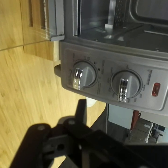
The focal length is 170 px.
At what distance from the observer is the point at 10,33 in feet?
0.863

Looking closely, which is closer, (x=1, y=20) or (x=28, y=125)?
(x=1, y=20)

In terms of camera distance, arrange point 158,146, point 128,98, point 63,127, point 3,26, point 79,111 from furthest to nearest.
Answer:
point 3,26
point 128,98
point 79,111
point 63,127
point 158,146

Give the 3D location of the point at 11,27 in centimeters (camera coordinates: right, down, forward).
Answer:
(-10.4, -8.1, 26.2)

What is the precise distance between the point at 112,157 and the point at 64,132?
0.044m

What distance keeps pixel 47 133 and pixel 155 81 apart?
0.490 feet

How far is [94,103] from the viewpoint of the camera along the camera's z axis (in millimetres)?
585

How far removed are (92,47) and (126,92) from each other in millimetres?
72

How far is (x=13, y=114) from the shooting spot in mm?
318

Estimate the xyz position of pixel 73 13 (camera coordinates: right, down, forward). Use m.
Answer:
(-0.013, -0.095, 0.233)

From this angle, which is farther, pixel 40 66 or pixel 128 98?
pixel 40 66

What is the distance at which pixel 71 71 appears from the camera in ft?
0.846

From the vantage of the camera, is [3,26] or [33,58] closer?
[3,26]

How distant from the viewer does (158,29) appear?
0.317 m

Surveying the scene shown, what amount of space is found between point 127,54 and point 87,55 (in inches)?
2.15

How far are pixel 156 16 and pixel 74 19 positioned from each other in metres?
0.224

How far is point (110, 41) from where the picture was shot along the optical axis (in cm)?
22.1

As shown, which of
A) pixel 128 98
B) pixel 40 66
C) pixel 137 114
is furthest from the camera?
pixel 137 114

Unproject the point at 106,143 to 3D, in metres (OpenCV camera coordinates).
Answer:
(0.012, 0.031, 0.087)

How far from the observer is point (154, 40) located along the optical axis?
23.7 centimetres

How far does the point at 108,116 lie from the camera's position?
11.092 ft

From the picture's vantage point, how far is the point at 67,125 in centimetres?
11.3

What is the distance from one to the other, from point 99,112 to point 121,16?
0.393 meters
